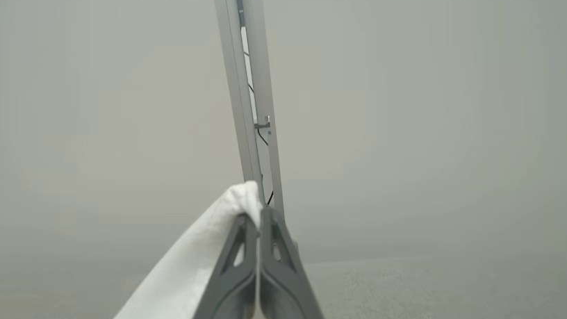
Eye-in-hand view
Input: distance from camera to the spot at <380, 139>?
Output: 63.7 centimetres.
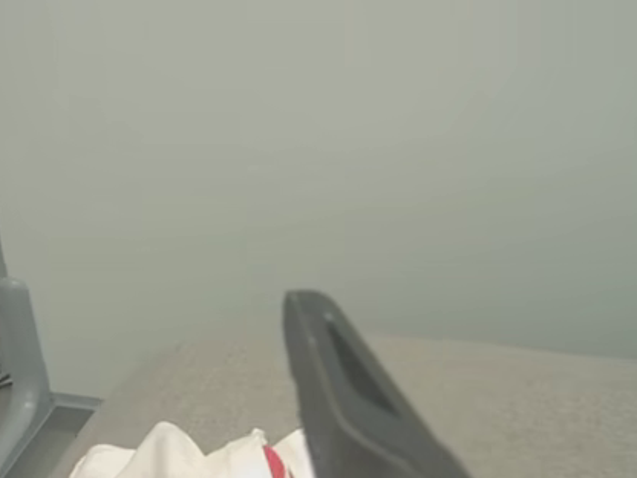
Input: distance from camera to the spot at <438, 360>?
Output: 48.5 centimetres.
